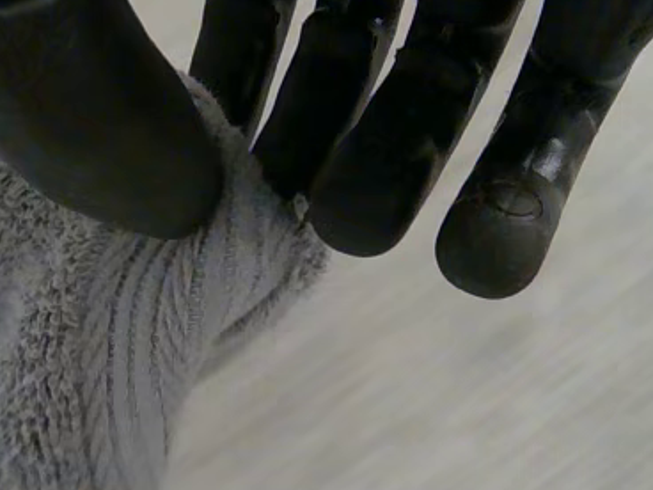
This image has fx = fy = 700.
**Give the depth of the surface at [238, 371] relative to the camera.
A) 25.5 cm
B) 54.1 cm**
B)

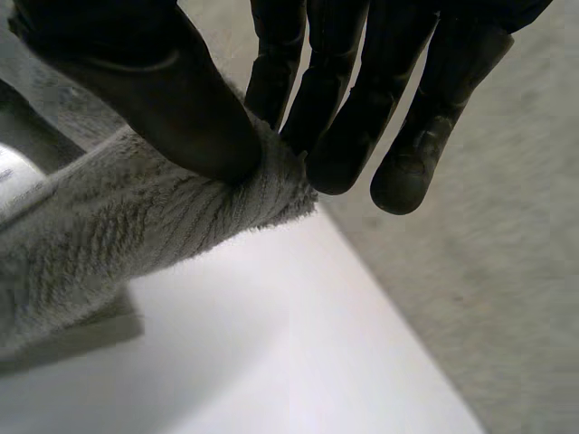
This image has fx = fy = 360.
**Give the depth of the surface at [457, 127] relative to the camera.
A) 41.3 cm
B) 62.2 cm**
B)

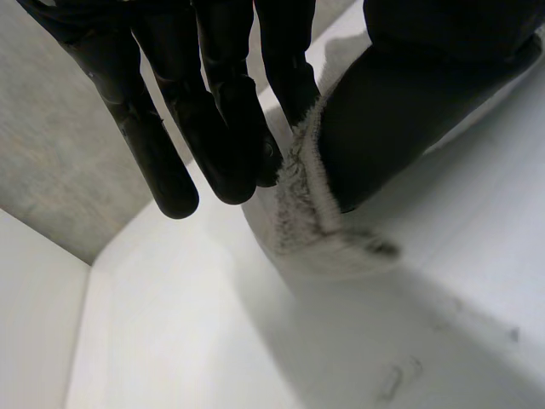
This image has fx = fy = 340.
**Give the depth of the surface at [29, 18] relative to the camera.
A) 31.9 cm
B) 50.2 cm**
B)

